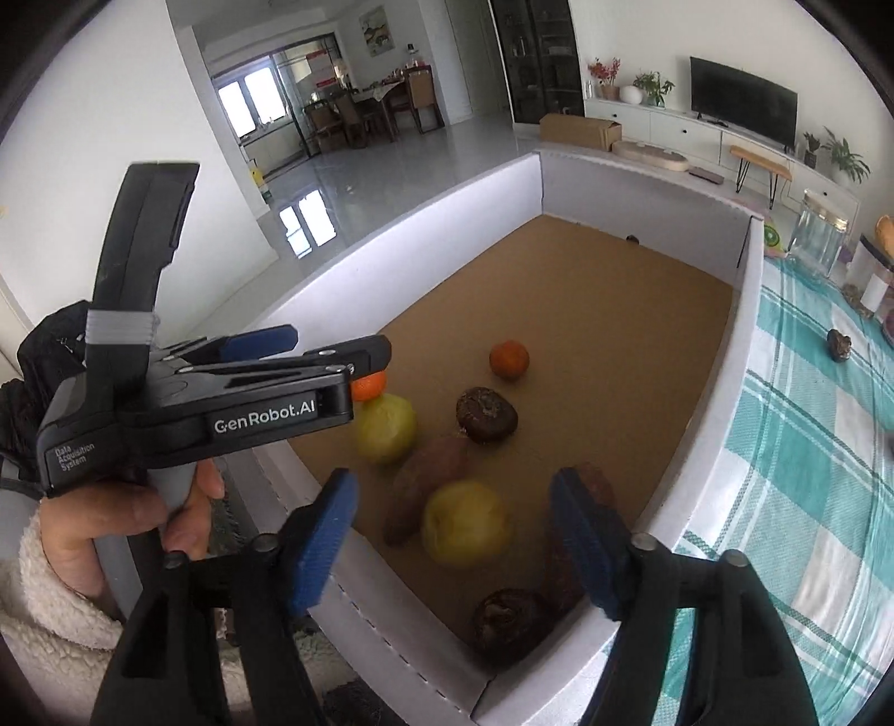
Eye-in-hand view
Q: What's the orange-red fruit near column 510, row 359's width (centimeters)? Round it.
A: 3 cm
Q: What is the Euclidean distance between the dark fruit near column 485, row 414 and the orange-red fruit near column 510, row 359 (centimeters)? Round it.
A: 5 cm
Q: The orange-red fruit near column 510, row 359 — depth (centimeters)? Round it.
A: 26 cm
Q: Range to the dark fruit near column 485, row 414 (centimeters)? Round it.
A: 23 cm
